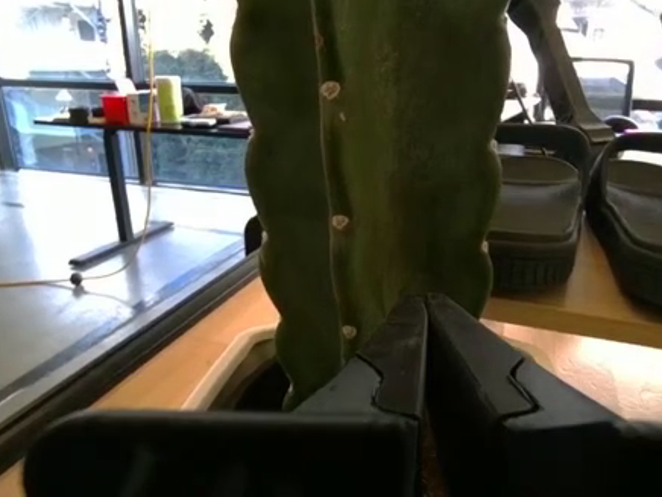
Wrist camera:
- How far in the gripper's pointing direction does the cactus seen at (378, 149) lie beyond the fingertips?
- 11 mm
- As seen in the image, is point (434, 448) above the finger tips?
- no
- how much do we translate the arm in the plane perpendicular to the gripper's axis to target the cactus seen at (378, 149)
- 8 mm to the left, 35 mm up
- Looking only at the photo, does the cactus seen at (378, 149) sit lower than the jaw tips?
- no
